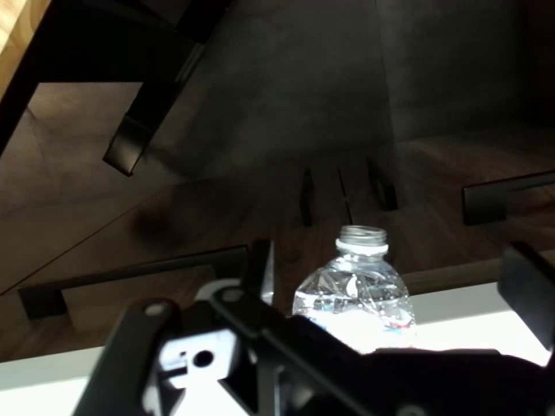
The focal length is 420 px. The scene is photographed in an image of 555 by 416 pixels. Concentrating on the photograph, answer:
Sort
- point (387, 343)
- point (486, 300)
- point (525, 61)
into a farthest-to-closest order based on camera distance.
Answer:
1. point (525, 61)
2. point (486, 300)
3. point (387, 343)

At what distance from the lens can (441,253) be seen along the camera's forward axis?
1.037ft

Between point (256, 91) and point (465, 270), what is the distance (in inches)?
35.11

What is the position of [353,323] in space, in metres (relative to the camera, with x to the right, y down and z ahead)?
(0.040, 0.061, 0.219)

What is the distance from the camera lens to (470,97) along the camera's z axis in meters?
1.04

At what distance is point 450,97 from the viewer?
104.6 cm

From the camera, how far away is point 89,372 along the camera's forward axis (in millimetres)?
299

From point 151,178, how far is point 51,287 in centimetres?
79.9

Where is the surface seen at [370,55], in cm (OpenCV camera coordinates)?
(23.3, -38.1, 104.4)

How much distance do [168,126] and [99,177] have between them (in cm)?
24.0

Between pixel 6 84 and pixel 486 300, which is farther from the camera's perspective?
pixel 6 84

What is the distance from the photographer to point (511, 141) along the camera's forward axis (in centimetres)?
73.2

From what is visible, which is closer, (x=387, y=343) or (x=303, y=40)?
(x=387, y=343)

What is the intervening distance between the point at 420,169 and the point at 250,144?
571mm

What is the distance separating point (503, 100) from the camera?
102.9cm

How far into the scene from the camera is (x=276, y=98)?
1.09 m

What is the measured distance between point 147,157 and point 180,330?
3.651 feet

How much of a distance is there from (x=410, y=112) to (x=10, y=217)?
1.09 m

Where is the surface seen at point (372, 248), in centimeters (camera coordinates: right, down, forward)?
(5.0, 2.1, 22.1)

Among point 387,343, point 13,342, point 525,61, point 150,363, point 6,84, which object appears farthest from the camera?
point 525,61

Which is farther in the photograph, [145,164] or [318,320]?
[145,164]

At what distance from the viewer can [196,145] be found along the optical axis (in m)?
1.14

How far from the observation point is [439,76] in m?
1.04
